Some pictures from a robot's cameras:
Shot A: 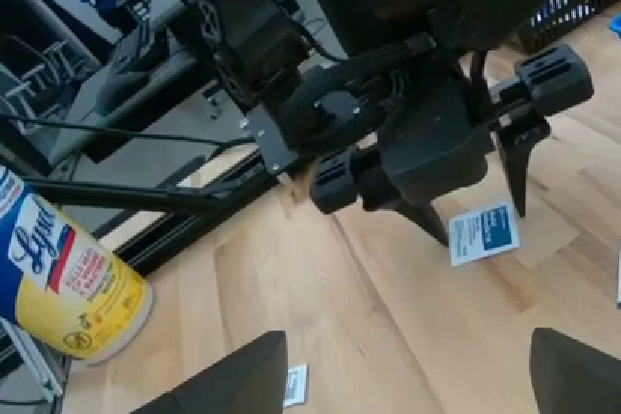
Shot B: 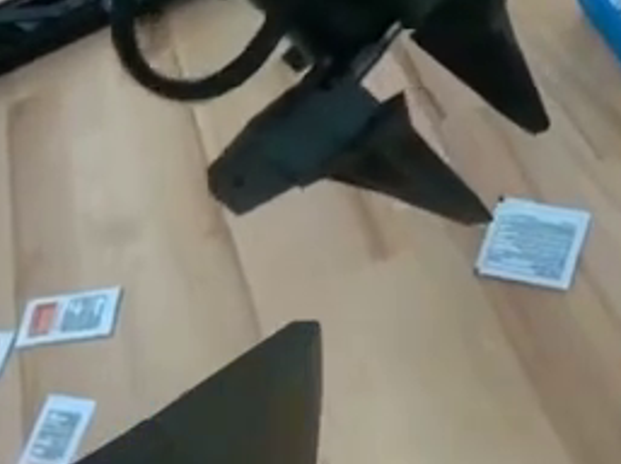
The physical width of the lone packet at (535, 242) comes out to 5.0 centimeters.
